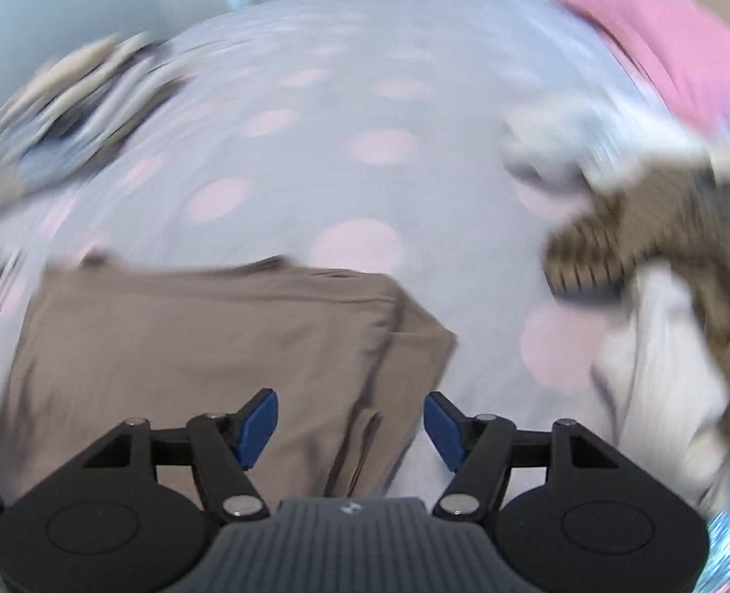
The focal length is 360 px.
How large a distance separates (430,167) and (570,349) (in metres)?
0.20

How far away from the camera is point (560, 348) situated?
21.5cm

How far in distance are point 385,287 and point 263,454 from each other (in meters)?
0.13

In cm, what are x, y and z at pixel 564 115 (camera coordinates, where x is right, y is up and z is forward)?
(17.3, 15.8, 26.1)

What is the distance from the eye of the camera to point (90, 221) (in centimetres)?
37.5

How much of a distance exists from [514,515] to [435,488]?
0.15 m

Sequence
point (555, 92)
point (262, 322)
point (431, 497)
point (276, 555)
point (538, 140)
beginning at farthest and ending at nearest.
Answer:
1. point (555, 92)
2. point (538, 140)
3. point (262, 322)
4. point (431, 497)
5. point (276, 555)

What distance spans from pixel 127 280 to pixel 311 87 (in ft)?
1.19

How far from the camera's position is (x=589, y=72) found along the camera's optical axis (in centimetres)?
46.0

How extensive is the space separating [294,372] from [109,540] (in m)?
0.19

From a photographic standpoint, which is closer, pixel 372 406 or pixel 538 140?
pixel 372 406

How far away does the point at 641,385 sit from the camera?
0.551 ft

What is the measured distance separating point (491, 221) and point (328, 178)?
0.502ft

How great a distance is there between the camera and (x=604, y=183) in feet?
0.91

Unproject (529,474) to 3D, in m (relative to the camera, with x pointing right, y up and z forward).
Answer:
(0.085, -0.089, 0.161)

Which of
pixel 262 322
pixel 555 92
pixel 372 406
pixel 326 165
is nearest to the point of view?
pixel 372 406

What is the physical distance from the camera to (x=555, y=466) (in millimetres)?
65

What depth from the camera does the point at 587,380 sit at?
0.20 meters

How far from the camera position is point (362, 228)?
0.29m

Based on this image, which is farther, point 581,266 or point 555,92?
point 555,92

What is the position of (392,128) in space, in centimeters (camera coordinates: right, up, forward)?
(3.1, 18.2, 37.6)

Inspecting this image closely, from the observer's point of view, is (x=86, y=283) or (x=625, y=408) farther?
(x=86, y=283)

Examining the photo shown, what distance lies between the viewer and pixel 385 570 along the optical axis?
4.1cm
